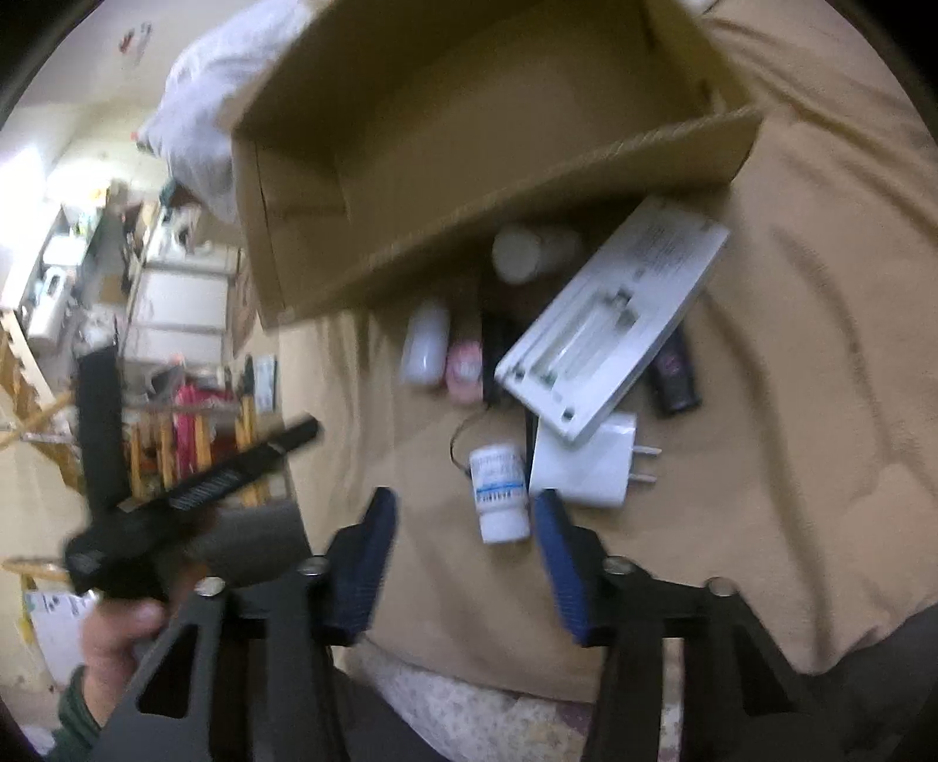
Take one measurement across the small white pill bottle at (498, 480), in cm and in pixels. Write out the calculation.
Physical span ~ 5.1 cm
Edges: (493, 444), (507, 542)
Span in pixels = sqrt((507 - 493)**2 + (542 - 444)**2) = 99 px
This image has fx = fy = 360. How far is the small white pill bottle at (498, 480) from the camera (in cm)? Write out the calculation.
Depth = focal length * physical span / span in pixels = 360 * 5.1 / 99 = 18.5 cm
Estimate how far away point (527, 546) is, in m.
0.187
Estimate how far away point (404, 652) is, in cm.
24.9
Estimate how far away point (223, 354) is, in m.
2.181
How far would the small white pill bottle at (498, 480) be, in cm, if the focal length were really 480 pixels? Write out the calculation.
Depth = focal length * physical span / span in pixels = 480 * 5.1 / 99 = 24.7 cm
